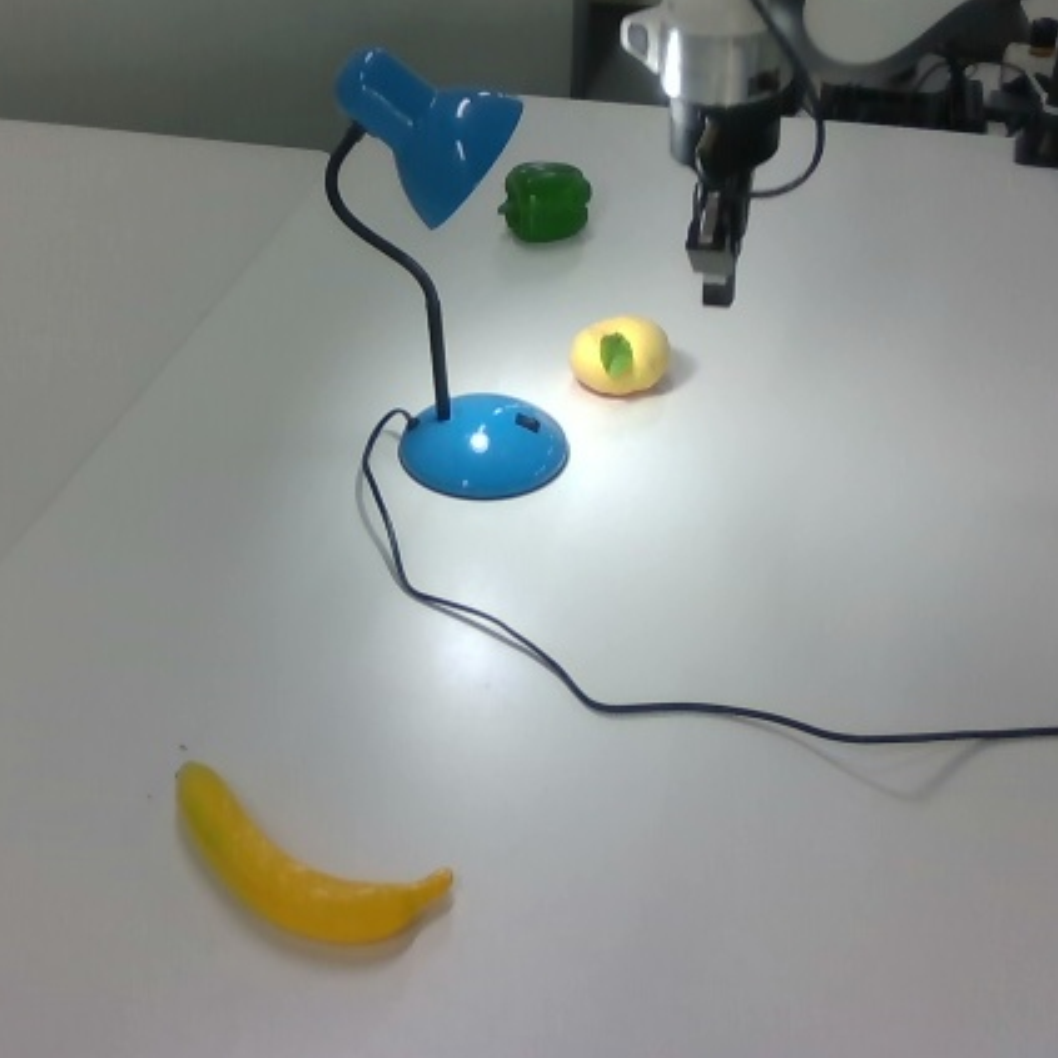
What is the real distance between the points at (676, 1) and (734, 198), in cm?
15.3
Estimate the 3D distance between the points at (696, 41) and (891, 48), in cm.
15.1
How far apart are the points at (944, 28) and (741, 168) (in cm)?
19.8
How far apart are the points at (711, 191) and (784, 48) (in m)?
0.11
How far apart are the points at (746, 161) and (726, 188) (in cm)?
2.3
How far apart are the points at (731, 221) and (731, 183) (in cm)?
3.4
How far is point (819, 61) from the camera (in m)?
0.88
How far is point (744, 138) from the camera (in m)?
1.02
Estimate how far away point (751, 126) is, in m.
1.01
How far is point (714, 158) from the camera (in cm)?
102.8
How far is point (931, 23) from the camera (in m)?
0.85
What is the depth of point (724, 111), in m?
1.04
